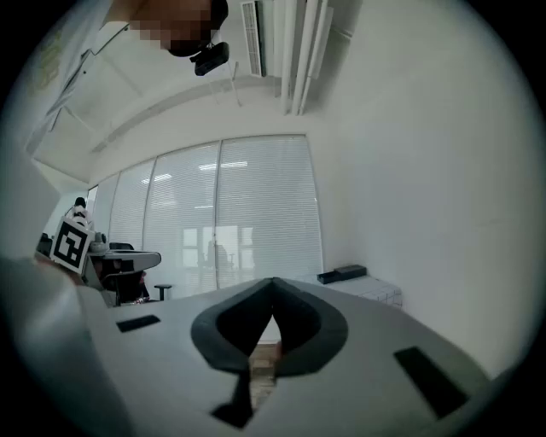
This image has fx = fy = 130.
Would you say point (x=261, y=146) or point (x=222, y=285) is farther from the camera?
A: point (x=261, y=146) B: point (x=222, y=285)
A: point (x=261, y=146)
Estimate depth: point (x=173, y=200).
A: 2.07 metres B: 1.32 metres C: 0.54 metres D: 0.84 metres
B: 1.32 metres
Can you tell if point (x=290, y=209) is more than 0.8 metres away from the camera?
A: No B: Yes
B: Yes
